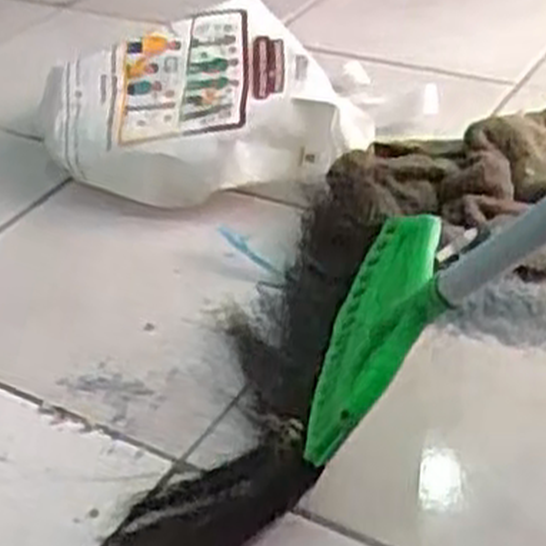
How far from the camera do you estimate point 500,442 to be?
0.676 metres

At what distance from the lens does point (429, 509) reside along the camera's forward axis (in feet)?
2.052

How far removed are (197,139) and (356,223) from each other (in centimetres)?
16.7

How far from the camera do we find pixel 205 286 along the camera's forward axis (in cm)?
82.8

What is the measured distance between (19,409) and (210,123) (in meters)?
0.321

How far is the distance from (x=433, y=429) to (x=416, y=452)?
0.029 meters

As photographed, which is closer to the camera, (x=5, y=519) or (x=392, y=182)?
(x=5, y=519)

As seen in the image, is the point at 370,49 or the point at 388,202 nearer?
the point at 388,202

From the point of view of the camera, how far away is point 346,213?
0.872 meters

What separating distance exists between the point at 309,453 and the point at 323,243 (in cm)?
27.4

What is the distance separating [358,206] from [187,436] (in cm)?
28.6

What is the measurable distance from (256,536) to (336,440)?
0.240 ft

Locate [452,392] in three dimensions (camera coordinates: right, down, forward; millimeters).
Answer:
(119, 79, 711)

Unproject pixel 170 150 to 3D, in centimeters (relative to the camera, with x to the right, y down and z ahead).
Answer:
(-9.1, -10.9, 93.6)

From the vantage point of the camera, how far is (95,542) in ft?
2.017

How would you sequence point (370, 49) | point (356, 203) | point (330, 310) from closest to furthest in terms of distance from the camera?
1. point (330, 310)
2. point (356, 203)
3. point (370, 49)

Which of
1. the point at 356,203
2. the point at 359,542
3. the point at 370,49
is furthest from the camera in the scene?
the point at 370,49

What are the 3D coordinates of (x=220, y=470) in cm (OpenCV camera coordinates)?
(-3.2, 12.2, 64.7)

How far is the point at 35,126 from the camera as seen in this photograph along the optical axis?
40.39 inches

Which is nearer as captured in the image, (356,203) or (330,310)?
(330,310)

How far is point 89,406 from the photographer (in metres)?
0.715

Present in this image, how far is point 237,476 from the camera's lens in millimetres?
633

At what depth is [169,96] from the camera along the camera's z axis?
93.9cm
